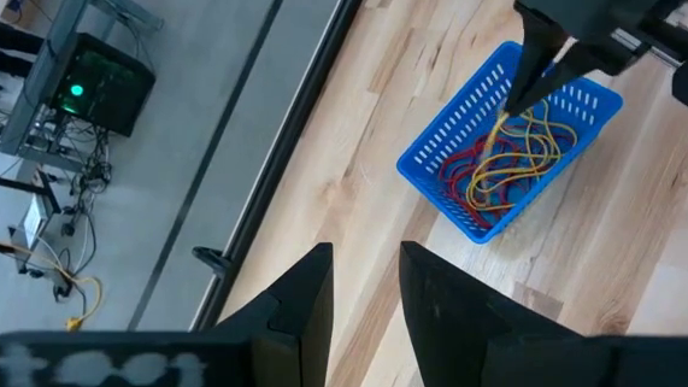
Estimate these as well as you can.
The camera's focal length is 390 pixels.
Pixel (219, 87) has a depth from the camera of 7 feet.
Pixel (272, 72) has a depth from the camera of 6 feet.
Pixel (42, 74) has a depth from the camera of 7 feet.
Pixel (6, 78) has a depth from the camera of 8 feet.
Pixel (74, 222) has a depth from the camera of 9 feet.
Pixel (653, 269) has a depth from the camera of 1 foot.
The photo places pixel (111, 170) at a depth of 9 feet.
The distance separating pixel (219, 87) and pixel (42, 74) is roughly 4 feet.
